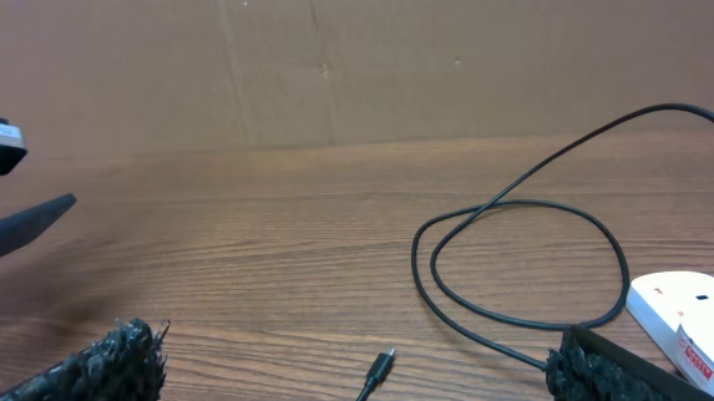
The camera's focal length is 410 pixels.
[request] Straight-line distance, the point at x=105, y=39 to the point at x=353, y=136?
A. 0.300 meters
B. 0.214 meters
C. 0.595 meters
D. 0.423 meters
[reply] D. 0.423 meters
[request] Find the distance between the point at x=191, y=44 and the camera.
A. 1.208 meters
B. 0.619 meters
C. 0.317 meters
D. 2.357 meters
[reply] B. 0.619 meters
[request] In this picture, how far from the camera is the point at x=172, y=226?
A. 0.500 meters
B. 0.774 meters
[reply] A. 0.500 meters
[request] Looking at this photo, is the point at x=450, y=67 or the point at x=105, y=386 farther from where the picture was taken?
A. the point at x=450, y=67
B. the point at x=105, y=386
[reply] A. the point at x=450, y=67
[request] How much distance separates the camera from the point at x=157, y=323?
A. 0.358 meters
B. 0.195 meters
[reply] A. 0.358 meters
